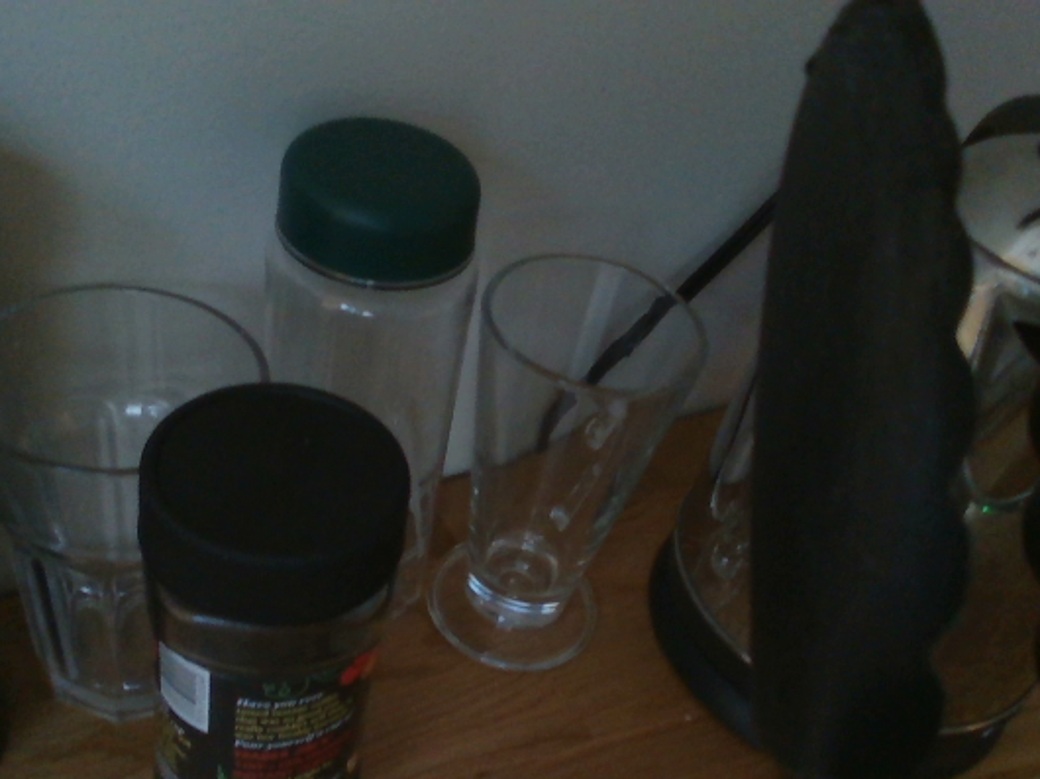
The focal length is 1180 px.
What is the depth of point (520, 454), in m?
0.398
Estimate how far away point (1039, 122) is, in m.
0.404
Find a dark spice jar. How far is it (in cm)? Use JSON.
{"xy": [271, 485], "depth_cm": 28.8}
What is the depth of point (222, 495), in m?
0.283
